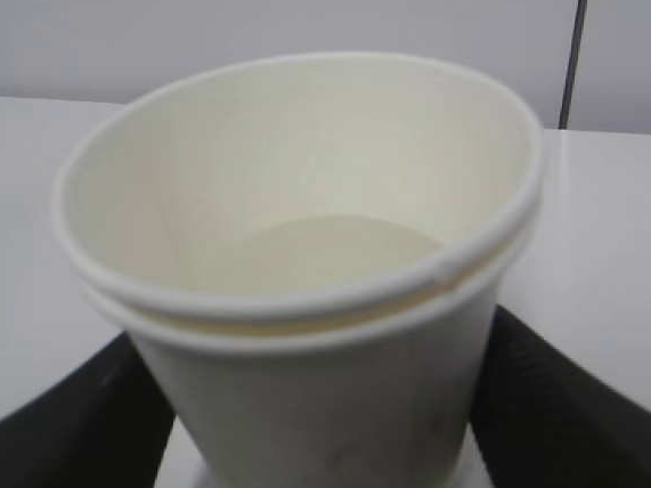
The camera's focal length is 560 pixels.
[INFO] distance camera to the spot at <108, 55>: 338 mm
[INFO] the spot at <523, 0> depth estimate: 245 mm
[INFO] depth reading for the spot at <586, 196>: 214 mm
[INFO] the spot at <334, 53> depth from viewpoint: 289 mm
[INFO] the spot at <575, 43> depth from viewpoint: 249 mm
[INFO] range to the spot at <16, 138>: 312 mm
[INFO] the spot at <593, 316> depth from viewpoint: 167 mm
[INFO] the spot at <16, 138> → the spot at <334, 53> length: 182 mm
